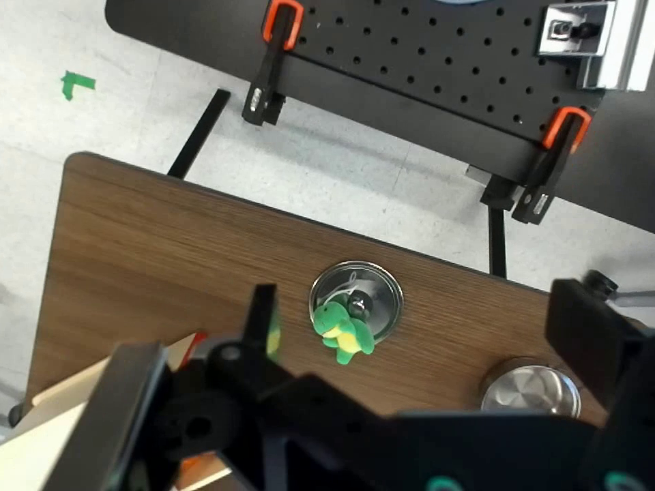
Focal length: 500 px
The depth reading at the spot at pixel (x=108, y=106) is 124cm.
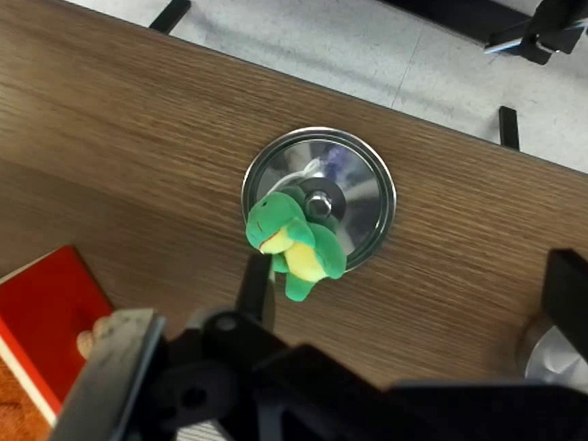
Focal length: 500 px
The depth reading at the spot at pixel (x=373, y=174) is 32cm.
